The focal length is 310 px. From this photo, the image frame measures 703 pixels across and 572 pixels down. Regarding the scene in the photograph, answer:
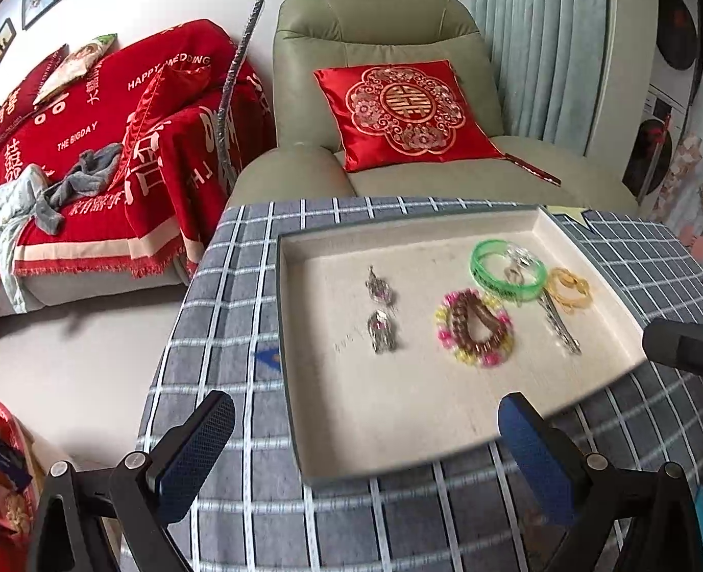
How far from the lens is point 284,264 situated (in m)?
0.276

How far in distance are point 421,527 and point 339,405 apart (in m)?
0.095

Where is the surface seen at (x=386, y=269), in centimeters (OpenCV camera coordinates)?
(3.2, -1.5, 28.3)

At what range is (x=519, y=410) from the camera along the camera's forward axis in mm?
85

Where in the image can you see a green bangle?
(506,268)

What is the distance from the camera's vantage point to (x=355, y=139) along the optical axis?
0.706m

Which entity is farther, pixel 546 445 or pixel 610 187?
pixel 610 187

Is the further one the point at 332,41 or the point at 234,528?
the point at 332,41

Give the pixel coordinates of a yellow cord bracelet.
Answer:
(571, 288)

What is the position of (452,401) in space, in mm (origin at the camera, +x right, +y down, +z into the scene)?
(66, 76, 191)

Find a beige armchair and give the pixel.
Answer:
(371, 25)

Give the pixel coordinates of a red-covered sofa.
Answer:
(80, 157)

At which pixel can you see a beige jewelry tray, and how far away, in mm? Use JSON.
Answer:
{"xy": [412, 413], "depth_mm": 187}

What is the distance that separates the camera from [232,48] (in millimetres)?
975

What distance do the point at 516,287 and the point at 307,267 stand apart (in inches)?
7.42

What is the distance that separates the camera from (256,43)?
1047mm

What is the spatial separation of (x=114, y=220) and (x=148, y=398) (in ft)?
2.442

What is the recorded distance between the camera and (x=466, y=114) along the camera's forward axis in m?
0.735

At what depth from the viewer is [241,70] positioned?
3.382ft

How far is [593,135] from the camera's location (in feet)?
2.412

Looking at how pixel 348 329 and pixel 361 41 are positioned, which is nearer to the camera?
pixel 348 329

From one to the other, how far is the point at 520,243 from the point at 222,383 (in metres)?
0.323

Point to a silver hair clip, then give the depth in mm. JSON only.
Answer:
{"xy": [557, 323], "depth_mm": 227}
